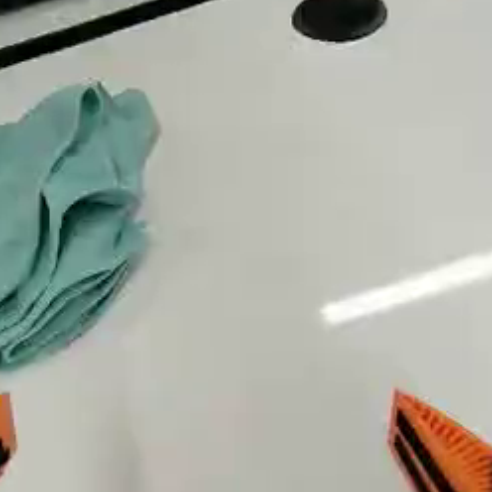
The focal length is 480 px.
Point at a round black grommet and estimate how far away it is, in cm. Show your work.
Location: (340, 16)
Opposite edges: (292, 15), (385, 15)
Span in pixels = 385 - 292 = 93 px
True span ≈ 8.9 cm
Depth = focal length * true span / span in pixels = 480 * 8.9 / 93 = 45.9 cm
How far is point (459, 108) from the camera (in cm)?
38.2
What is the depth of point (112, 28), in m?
0.529
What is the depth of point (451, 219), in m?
0.330
